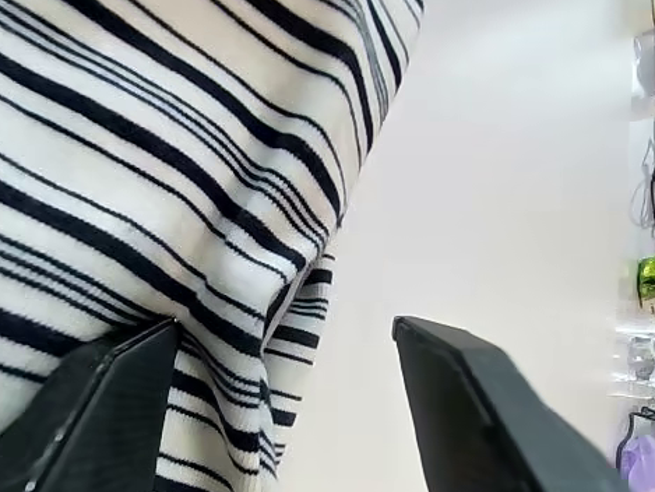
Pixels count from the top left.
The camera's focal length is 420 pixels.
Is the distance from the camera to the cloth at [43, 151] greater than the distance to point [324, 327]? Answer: Nope
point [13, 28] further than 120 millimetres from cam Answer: Nope
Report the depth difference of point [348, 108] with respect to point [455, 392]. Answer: Roughly 48 millimetres farther from the camera.
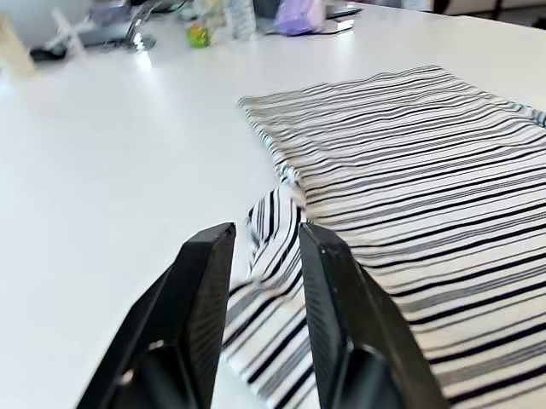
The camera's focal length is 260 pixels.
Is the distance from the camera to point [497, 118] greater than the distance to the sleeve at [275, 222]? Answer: Yep
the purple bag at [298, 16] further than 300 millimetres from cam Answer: Yep
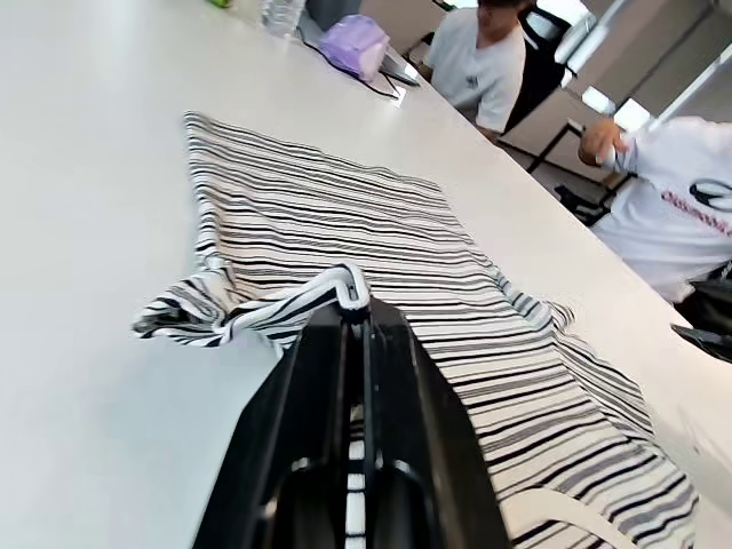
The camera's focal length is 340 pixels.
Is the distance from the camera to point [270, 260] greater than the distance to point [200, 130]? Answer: Nope
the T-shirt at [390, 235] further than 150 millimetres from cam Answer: Yep
